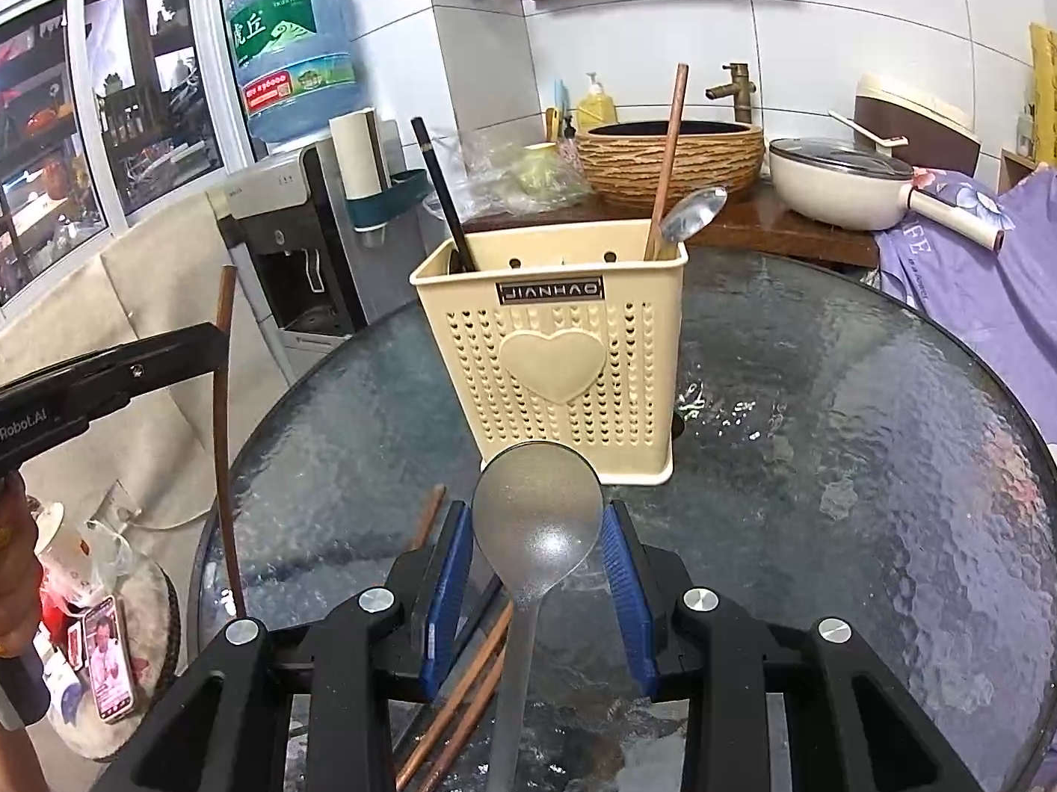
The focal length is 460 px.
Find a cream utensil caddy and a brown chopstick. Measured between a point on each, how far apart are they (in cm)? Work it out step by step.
Cream utensil caddy: pixel (558, 341), depth ≈ 23.9 cm
Brown chopstick: pixel (467, 682), depth ≈ 20.3 cm
Gap in the image plane ≈ 18.3 cm
Depth gap = 23.9 − 20.3 = 3.6 cm
Distance = √(gap in the image plane² + depth gap²) = √(18.3² + 3.6²) = 18.7 cm
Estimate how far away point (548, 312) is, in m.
0.23
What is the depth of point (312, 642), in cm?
6.5
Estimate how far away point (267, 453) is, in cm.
39.0
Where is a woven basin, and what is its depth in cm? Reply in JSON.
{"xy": [620, 156], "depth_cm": 71.7}
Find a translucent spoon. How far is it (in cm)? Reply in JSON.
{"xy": [537, 497], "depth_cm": 12.2}
